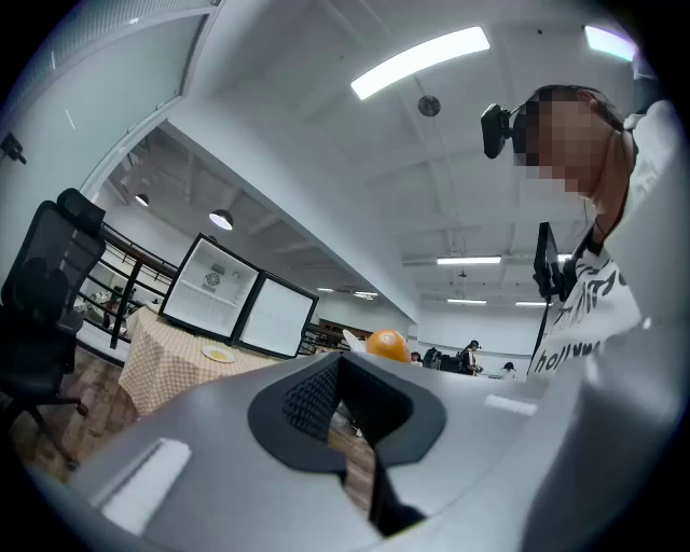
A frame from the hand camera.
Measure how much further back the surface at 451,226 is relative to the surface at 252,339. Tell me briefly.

218cm more distance.

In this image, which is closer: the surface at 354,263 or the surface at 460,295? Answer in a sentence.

That would be the surface at 354,263.

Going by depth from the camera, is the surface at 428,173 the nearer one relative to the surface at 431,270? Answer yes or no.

yes

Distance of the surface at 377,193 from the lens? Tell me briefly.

291cm from the camera.

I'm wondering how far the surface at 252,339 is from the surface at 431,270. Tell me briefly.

Just about 467cm.

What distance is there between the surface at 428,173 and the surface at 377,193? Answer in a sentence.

It comes to 100cm.

